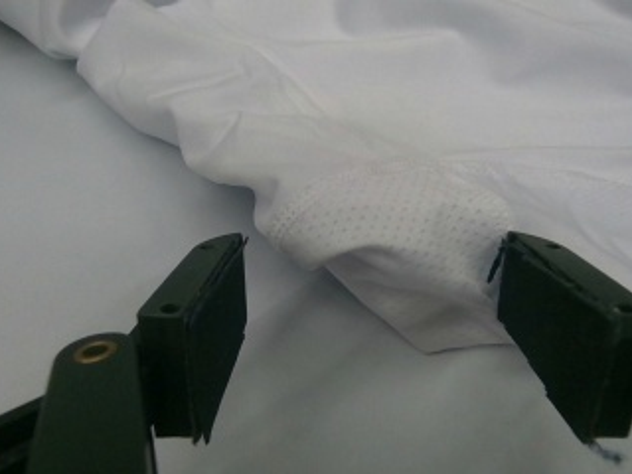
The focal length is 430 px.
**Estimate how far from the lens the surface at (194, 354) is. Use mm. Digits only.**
69

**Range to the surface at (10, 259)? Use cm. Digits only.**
13.5

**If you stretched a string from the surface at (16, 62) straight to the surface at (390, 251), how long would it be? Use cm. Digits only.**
19.7

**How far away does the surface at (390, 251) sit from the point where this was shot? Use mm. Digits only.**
84

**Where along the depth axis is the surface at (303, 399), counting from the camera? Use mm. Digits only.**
109

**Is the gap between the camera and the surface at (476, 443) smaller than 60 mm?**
No.

